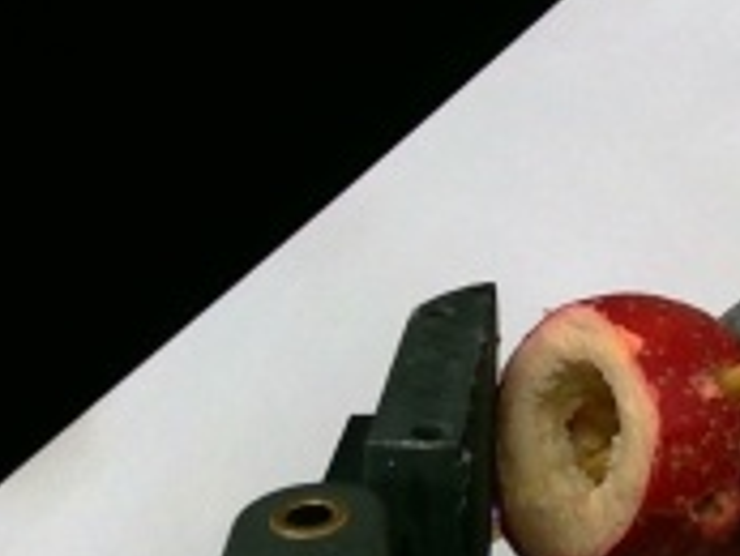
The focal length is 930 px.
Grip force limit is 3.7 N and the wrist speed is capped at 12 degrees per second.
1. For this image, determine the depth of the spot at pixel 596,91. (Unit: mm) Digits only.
436
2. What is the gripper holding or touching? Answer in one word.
Fruit
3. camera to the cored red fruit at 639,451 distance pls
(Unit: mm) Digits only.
77
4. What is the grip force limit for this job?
3.7 N
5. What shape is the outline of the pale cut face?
Roughly oval
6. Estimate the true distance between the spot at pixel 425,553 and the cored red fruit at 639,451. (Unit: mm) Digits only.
20
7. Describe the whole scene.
A dark gripper finger is beside a round red fruit with a pale cut face and a hollow in it, at the lower right. Behind them is a plain white surface with a straight diagonal edge. Beyond that edge, the upper left is black.
